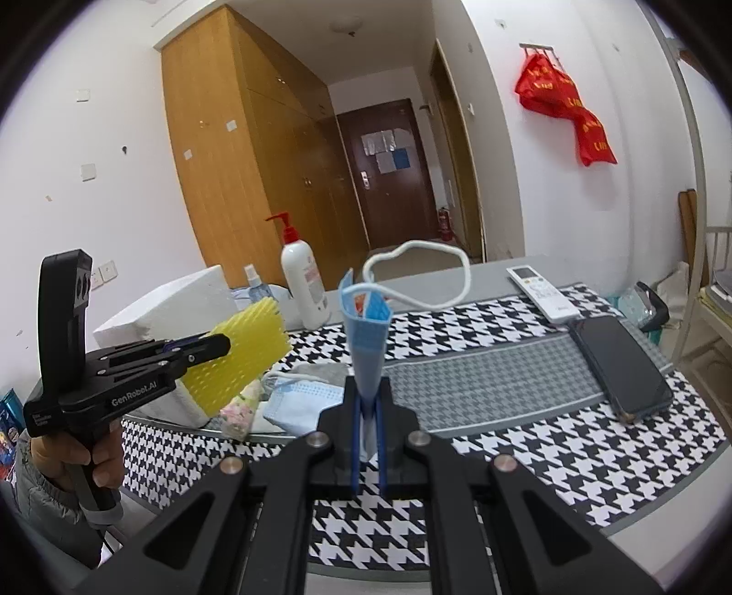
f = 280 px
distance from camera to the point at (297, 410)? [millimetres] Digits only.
167

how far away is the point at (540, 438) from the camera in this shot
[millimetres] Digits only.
181

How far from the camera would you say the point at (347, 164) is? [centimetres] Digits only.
344.1

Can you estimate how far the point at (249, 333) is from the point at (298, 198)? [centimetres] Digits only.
178.8

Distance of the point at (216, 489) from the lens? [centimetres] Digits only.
5.2

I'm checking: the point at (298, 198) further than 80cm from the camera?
Yep.

